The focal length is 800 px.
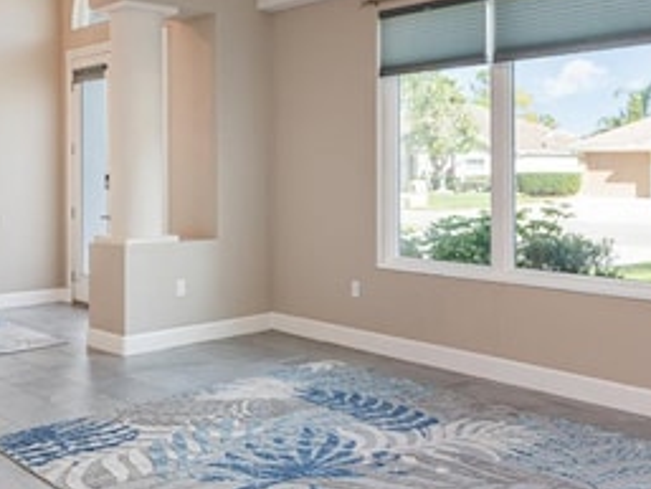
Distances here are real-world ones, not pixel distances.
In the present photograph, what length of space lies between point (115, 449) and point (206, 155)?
9.82ft

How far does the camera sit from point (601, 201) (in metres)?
4.86

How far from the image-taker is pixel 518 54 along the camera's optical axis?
5.06m

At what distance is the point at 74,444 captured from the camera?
3995 mm

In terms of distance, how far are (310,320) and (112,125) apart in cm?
221

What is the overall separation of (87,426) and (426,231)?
2742mm

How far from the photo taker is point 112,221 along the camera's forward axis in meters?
6.00

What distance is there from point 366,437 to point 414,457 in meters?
0.34

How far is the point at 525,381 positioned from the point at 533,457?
1.26 m

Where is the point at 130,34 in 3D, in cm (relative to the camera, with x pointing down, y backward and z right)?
(-160, -583, -148)

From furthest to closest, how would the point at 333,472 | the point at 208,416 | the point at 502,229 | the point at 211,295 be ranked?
the point at 211,295
the point at 502,229
the point at 208,416
the point at 333,472

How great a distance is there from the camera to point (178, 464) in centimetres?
377

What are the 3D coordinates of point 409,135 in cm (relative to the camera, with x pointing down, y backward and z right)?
(-82, -594, 61)

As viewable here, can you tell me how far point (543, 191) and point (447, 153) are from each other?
31.4 inches

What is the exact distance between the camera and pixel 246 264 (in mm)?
6664

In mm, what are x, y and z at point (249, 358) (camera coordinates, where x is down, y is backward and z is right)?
(790, -5796, -555)

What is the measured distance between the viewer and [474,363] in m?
5.42

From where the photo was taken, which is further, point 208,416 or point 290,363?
point 290,363

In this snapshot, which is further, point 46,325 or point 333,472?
point 46,325

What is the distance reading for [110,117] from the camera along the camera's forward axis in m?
5.97

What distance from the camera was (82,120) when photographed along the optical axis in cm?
796

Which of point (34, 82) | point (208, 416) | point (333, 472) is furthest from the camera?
point (34, 82)

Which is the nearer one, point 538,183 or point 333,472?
point 333,472
